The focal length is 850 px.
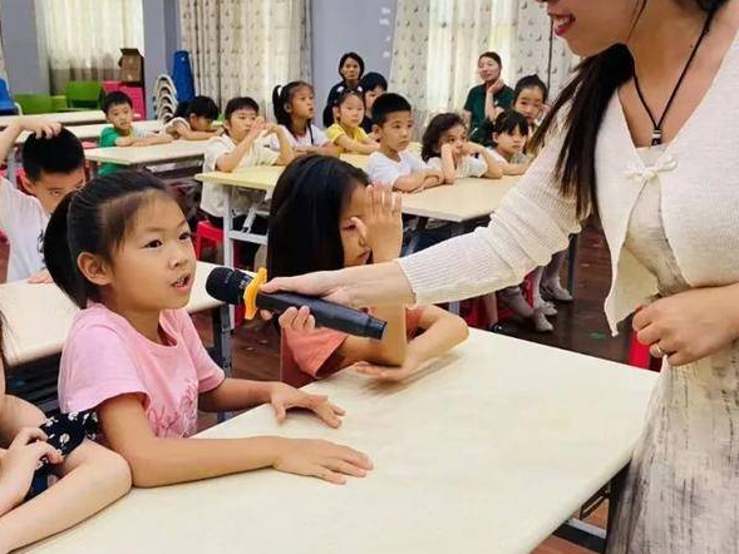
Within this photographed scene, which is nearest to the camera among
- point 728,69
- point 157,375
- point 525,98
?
point 728,69

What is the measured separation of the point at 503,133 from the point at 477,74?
2215 millimetres

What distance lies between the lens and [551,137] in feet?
3.63

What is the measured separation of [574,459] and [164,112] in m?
7.14

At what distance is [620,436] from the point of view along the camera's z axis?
47.1 inches

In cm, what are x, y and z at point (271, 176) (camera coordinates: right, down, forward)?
(-44, -45, 375)

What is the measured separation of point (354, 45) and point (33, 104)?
3159 millimetres

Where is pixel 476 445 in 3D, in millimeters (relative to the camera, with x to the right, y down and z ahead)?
(144, 228, 1158)

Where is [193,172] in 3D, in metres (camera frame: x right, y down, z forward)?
(-1.13, -0.68, 5.41)

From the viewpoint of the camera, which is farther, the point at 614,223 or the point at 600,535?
the point at 600,535

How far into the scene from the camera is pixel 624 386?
53.9 inches

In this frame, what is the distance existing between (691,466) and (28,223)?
213cm

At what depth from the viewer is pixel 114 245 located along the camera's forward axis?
4.03 ft

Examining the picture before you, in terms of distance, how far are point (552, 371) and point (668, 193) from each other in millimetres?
584

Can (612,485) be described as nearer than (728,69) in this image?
No

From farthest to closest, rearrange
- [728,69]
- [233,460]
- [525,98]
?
[525,98] > [233,460] > [728,69]

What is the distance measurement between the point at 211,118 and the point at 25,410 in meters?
4.76

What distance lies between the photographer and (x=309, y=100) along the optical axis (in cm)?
458

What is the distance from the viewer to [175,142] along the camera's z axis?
507cm

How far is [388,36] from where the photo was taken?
6.96 m

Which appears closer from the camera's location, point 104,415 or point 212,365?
point 104,415

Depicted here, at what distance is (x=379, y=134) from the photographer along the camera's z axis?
400cm

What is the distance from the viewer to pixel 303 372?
5.14 feet
